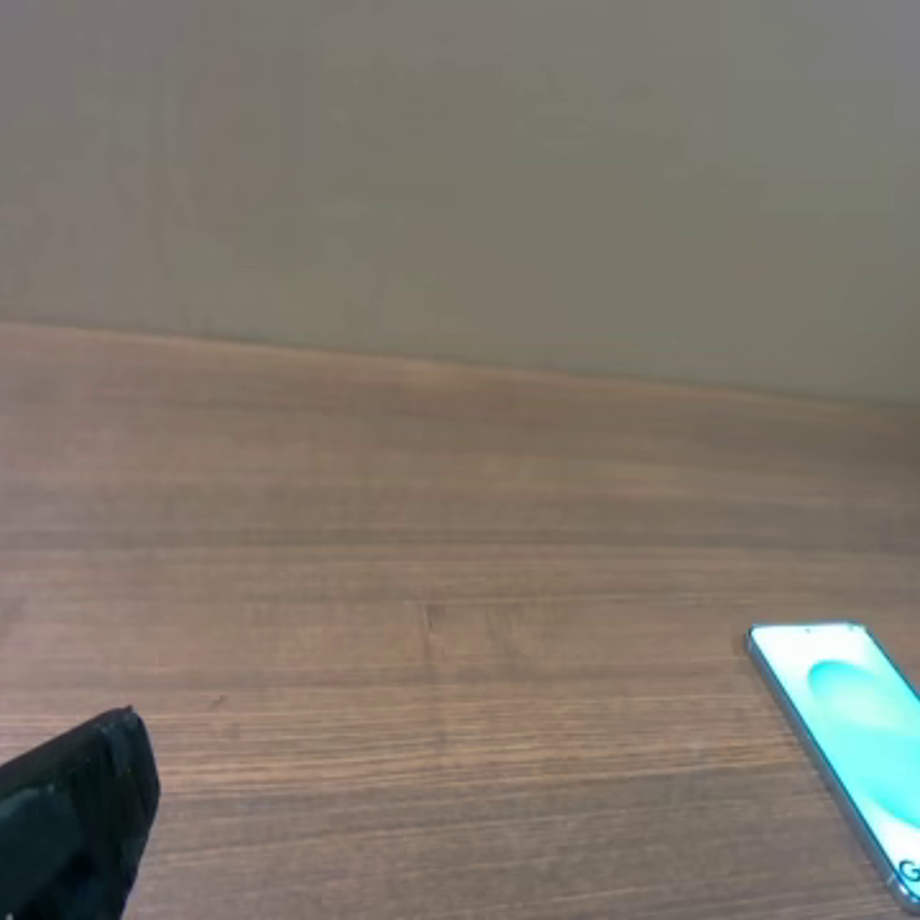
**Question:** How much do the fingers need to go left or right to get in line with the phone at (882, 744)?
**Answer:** Right 136 millimetres.

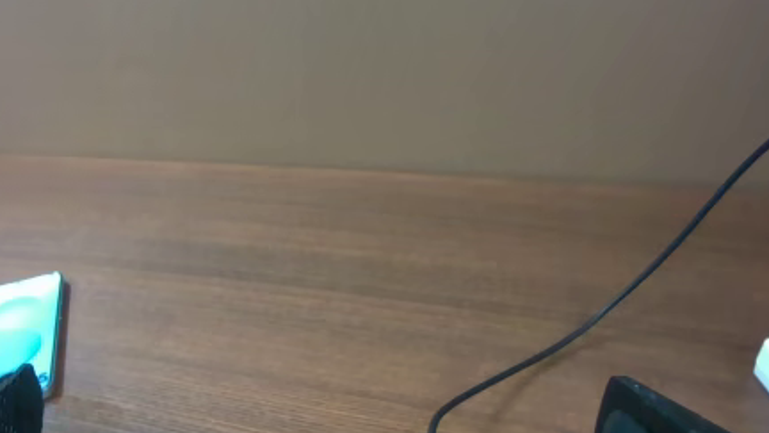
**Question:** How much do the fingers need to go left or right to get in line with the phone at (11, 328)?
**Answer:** Left 223 millimetres.

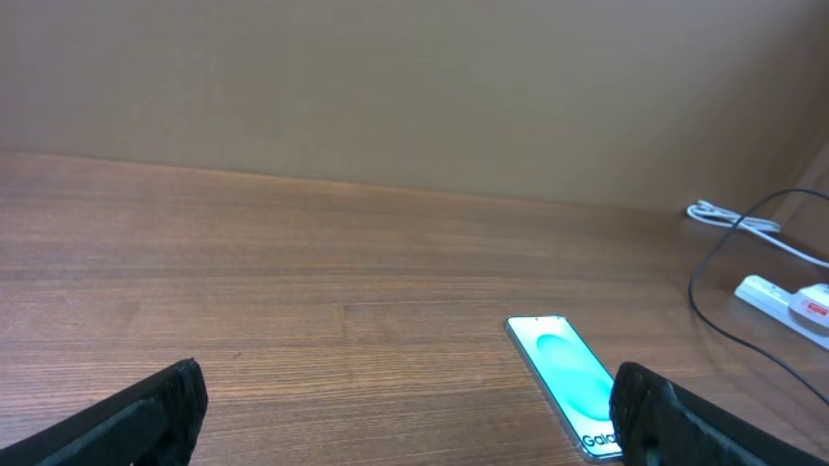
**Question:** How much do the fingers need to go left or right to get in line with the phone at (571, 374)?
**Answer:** Right 134 millimetres.

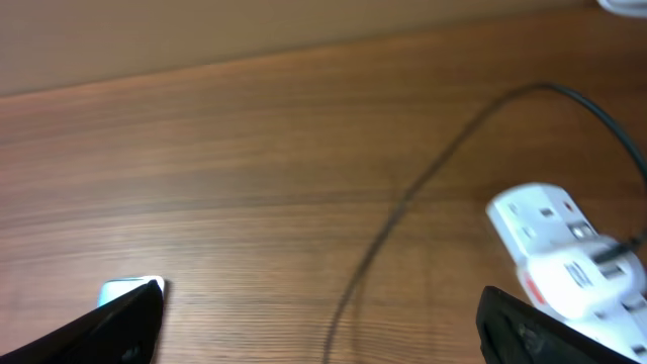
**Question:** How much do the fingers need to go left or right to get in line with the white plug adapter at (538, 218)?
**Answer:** Right 182 millimetres.

